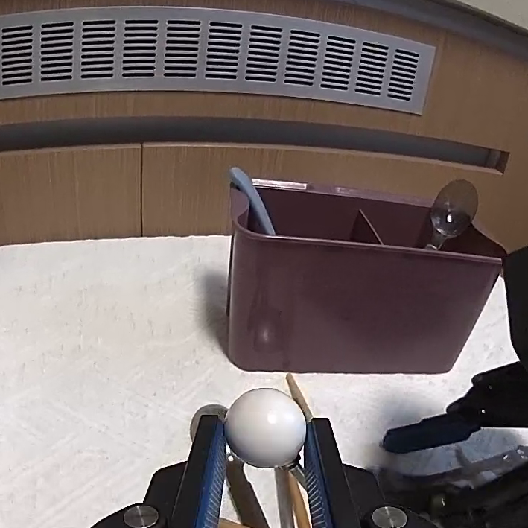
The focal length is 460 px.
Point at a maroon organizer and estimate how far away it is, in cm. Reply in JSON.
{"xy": [357, 311], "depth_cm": 28.6}
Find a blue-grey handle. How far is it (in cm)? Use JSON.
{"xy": [253, 199], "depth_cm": 29.8}
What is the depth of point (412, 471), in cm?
25.5
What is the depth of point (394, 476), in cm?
25.1
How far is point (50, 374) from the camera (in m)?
0.279
